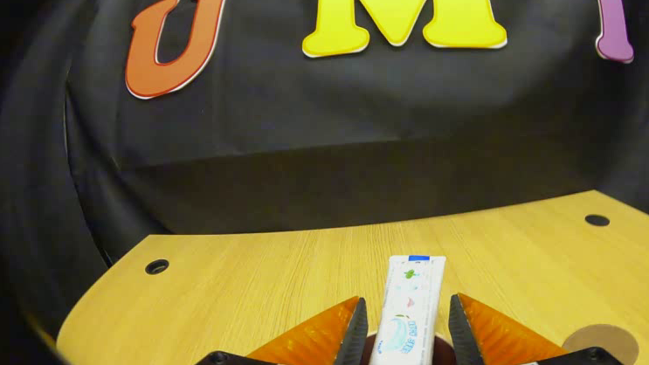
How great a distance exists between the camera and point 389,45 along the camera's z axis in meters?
0.378

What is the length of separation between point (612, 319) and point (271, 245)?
1.633 feet

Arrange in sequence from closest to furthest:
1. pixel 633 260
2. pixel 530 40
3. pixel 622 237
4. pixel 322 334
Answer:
pixel 322 334, pixel 633 260, pixel 622 237, pixel 530 40

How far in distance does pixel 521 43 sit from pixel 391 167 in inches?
13.40

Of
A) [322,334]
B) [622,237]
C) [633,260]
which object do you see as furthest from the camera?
[622,237]

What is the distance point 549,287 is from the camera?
0.224 m

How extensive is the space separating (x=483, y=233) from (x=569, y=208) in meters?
0.221

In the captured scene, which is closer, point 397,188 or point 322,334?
point 322,334

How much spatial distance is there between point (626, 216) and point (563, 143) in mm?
223

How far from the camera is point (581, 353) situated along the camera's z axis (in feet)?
0.139

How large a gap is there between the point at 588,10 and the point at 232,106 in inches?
27.71

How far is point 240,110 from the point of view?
43.7cm

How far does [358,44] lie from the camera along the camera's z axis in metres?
0.385

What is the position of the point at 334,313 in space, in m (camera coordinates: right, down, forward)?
(0.001, 0.072, 0.123)

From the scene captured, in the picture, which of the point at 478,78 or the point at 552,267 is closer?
the point at 552,267

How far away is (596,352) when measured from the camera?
1.52 inches

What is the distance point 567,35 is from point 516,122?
24.6cm

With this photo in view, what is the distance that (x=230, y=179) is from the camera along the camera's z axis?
1.555ft

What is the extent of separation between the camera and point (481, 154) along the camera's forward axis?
406 mm

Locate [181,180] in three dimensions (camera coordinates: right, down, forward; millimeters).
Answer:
(-280, -5, 487)

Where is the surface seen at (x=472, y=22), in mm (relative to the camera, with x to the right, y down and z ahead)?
(215, -304, 337)

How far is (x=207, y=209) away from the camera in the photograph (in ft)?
1.649

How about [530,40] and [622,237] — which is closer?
[622,237]
